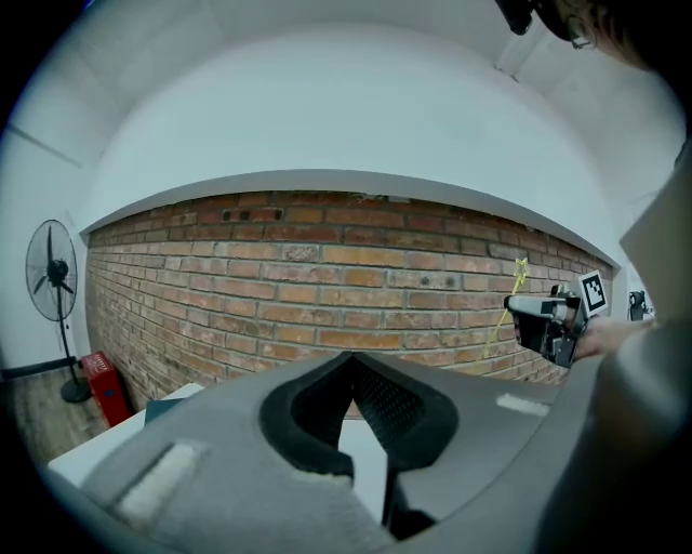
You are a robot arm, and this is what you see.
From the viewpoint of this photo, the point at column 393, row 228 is 45.2cm away.
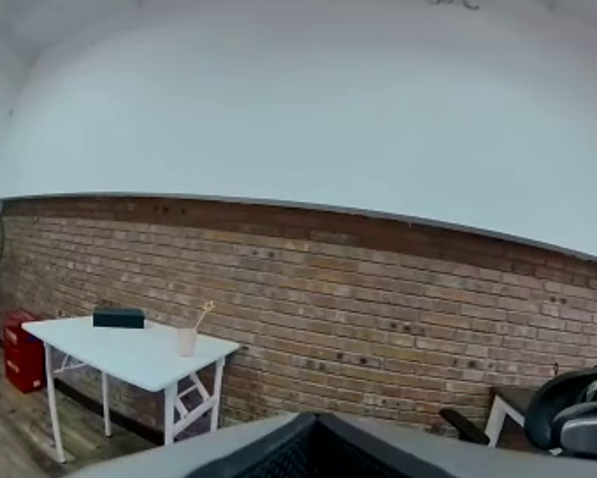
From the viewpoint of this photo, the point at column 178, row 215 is 137.9cm away.
